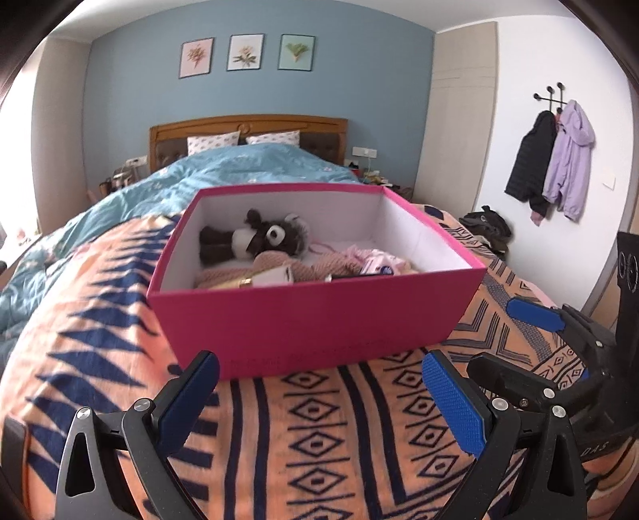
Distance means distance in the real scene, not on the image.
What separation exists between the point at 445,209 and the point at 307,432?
2.23 meters

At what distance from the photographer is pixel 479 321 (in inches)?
11.57

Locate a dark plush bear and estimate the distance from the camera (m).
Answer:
[255, 240], 0.328 m

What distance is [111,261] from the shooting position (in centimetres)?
32.0

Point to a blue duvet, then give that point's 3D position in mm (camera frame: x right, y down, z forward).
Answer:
(223, 175), at (-541, -587, 1187)

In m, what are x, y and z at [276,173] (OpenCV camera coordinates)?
(-0.269, -0.653, 1.361)

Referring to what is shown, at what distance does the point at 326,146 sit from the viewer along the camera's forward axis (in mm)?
1895

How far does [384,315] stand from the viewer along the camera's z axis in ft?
0.64

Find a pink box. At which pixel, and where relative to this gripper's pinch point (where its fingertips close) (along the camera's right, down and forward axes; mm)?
[315,319], offset (-4, -8, 45)

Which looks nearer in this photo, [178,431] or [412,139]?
[178,431]

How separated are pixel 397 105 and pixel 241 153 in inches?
60.57

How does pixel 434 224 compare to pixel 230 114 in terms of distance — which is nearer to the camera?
pixel 434 224

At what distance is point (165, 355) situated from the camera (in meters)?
0.20

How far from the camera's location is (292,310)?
0.536 ft

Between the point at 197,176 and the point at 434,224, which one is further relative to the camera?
the point at 197,176

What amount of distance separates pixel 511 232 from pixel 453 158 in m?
0.85

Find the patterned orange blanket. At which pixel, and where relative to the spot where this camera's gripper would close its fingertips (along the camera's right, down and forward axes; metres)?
[326, 435], offset (0.004, 0.088, 0.040)

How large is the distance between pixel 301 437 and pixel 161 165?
2364mm

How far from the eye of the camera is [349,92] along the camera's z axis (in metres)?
1.71

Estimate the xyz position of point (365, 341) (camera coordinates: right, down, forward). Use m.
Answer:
(0.039, 0.052, 0.211)

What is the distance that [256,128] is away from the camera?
67.78 inches
